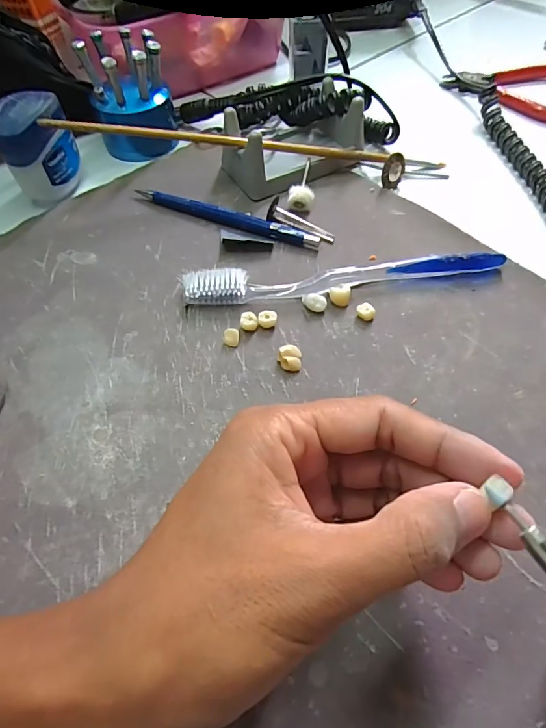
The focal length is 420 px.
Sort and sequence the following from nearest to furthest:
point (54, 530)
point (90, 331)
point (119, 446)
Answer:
point (54, 530) < point (119, 446) < point (90, 331)

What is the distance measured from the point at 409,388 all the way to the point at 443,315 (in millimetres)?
55

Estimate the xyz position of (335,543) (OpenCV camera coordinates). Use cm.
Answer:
(1.6, 4.6, 10.8)

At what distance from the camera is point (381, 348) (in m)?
0.228

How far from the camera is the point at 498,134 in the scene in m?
0.330

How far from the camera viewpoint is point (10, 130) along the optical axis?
0.258 metres

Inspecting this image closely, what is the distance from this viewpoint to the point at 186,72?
378 millimetres

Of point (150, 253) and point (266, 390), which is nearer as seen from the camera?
point (266, 390)

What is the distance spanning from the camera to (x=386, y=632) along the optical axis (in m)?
0.159

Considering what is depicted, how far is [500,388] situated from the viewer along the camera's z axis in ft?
0.704

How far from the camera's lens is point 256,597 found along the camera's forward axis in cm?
10.2

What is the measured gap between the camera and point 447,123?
362mm

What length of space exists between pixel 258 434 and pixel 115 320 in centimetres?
14.5

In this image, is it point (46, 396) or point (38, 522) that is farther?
point (46, 396)

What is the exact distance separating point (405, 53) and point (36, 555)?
1.690ft

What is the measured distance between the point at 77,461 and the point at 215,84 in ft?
1.203

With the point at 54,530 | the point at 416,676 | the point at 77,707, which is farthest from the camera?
the point at 54,530

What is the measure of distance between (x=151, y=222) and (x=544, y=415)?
0.260m

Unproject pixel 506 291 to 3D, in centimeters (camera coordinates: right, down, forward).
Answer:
(13.7, -4.3, 25.0)

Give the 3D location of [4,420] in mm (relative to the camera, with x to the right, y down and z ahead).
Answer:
(-131, 27, 206)

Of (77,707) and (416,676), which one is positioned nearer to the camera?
(77,707)

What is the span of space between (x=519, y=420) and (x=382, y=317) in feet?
0.281

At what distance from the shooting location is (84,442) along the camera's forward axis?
0.657 ft
